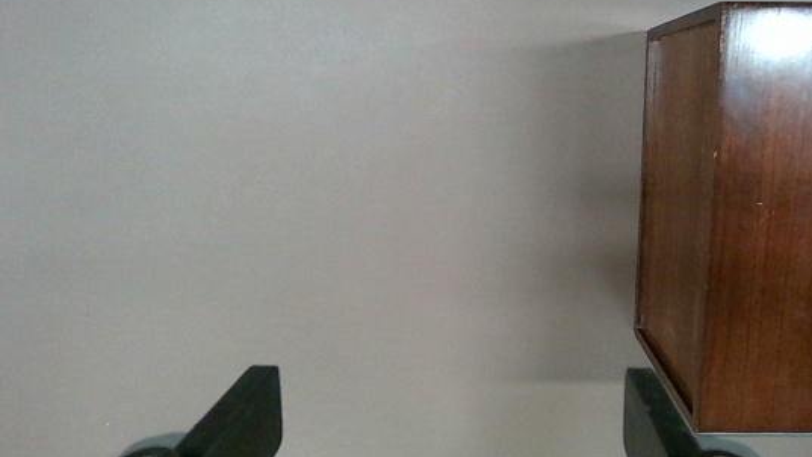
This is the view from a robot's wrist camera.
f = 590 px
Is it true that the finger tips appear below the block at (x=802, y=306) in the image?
Yes

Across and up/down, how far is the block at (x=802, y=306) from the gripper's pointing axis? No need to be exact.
Right 257 mm / down 65 mm

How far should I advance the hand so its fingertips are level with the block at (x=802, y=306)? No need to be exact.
291 mm

